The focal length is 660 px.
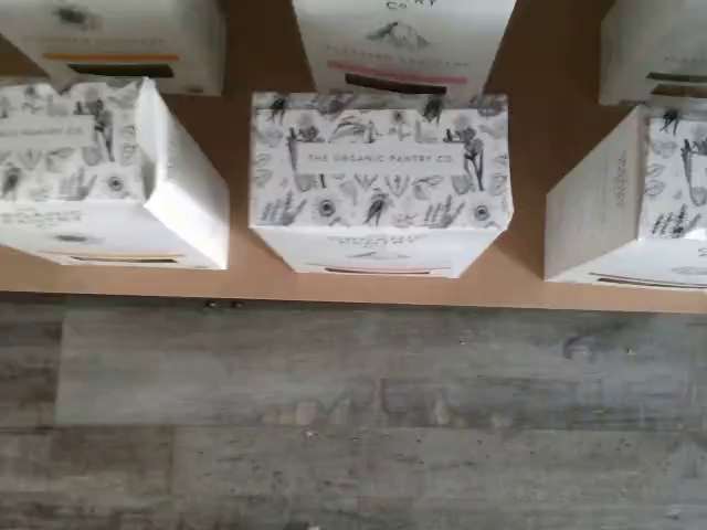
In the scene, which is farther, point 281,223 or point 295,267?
point 295,267

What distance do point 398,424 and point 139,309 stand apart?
23.3 cm

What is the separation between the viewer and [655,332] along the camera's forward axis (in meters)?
0.546

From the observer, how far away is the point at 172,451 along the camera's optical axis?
0.536 m

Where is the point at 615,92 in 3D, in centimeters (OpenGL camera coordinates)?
(17.8, 13.0, -47.3)

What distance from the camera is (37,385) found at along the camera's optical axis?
21.50 inches

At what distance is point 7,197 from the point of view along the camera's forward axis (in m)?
0.308

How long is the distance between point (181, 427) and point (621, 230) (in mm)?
376

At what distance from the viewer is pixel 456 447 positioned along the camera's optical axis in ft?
1.749

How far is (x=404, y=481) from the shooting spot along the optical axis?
1.737ft

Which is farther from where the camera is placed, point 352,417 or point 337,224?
point 352,417

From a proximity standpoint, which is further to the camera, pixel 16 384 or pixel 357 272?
pixel 16 384

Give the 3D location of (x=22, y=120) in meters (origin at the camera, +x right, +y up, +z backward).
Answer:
(-0.156, 0.072, -0.308)

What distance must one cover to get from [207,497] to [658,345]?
383 millimetres

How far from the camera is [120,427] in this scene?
21.26 inches

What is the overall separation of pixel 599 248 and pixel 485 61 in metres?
0.138

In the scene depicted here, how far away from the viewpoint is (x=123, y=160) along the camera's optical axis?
0.997ft

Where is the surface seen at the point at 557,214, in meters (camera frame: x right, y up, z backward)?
(0.131, 0.042, -0.451)

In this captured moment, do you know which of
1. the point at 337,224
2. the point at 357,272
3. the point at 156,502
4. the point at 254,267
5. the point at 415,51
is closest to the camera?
the point at 337,224

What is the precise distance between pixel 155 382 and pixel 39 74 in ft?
0.840

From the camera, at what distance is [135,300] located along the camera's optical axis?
1.818ft

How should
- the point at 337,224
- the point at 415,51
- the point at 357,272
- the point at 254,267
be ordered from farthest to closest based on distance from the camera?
the point at 254,267 → the point at 357,272 → the point at 415,51 → the point at 337,224

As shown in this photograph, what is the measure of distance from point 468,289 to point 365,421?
0.142m
